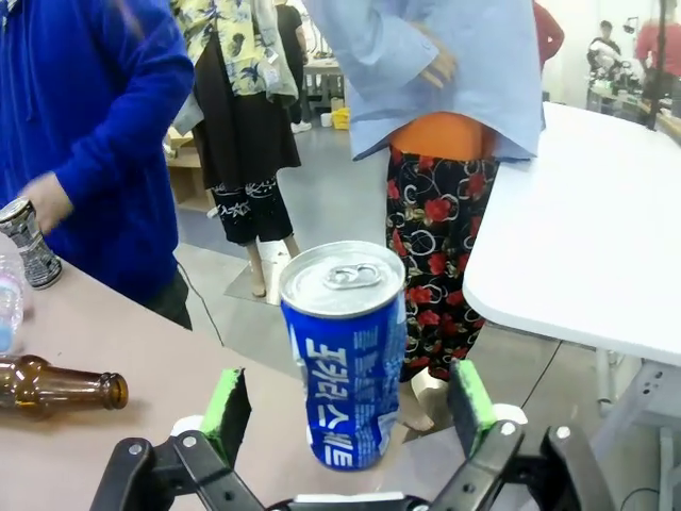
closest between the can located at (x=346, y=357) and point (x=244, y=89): The can located at (x=346, y=357)
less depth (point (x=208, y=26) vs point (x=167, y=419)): Point (x=167, y=419)
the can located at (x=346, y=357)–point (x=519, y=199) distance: 43.0 centimeters
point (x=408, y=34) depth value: 44.2 centimeters
